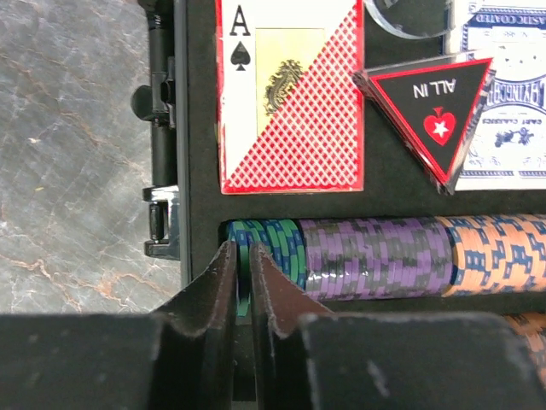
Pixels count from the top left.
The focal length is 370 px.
How big is the sideways gap from the hand to the case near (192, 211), and which way? Answer: left by 2.4 centimeters
Measured only along the gripper's pointing direction, how far away from the fingertips is the case? Answer: about 2.6 centimeters
